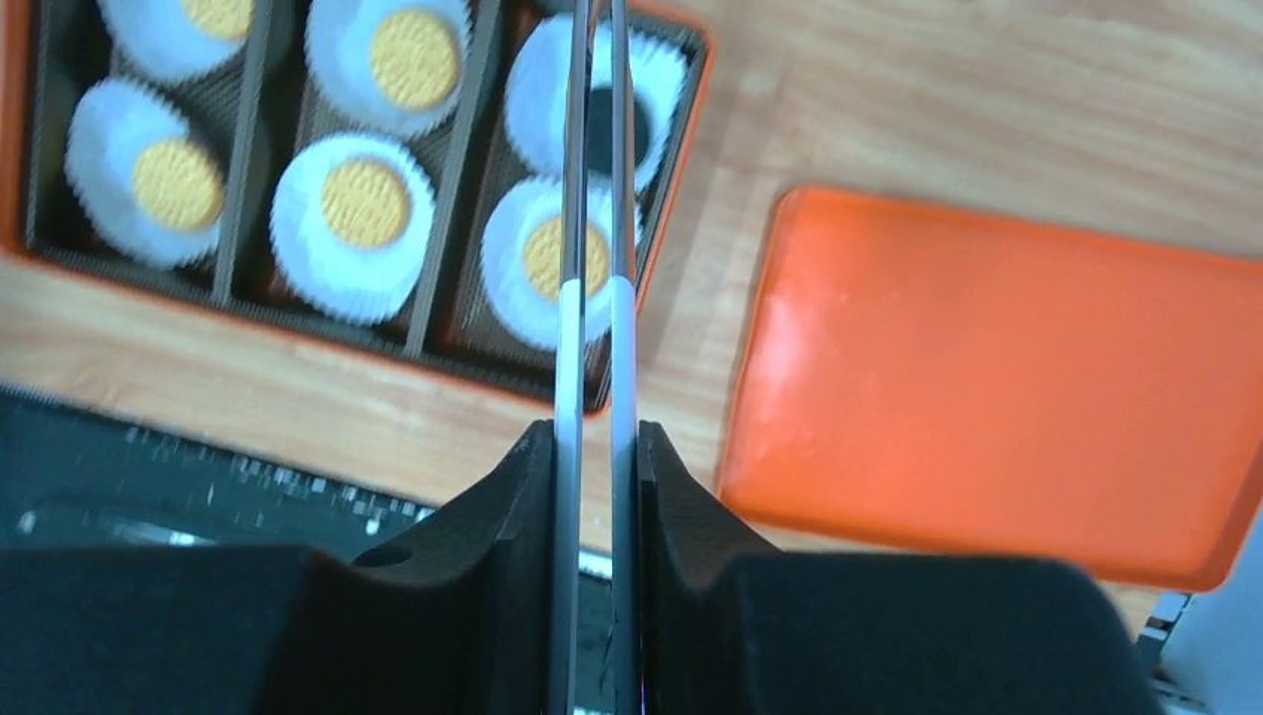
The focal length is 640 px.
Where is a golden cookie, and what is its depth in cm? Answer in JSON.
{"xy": [177, 182], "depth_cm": 34.3}
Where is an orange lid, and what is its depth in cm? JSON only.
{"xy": [997, 401], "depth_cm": 38.4}
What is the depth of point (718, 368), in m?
0.382
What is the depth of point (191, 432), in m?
0.397
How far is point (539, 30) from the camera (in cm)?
32.3
